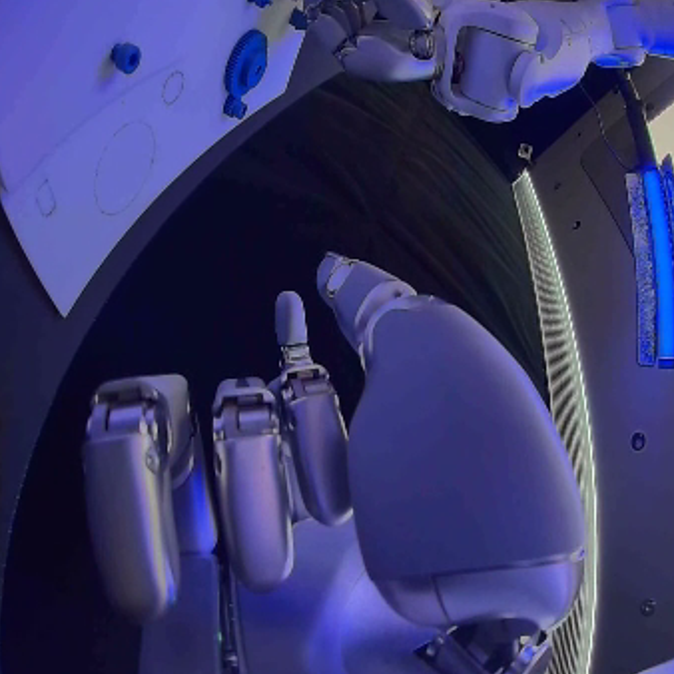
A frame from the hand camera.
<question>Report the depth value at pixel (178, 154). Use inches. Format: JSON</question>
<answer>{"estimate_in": 8.8}</answer>
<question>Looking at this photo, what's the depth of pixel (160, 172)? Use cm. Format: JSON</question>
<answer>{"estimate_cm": 21.2}</answer>
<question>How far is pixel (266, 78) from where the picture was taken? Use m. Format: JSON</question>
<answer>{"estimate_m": 0.296}</answer>
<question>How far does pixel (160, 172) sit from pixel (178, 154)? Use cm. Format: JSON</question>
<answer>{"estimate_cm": 2.5}</answer>
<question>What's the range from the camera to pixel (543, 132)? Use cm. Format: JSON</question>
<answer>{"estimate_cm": 211.5}</answer>
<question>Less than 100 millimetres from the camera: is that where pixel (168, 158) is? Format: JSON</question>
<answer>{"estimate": false}</answer>
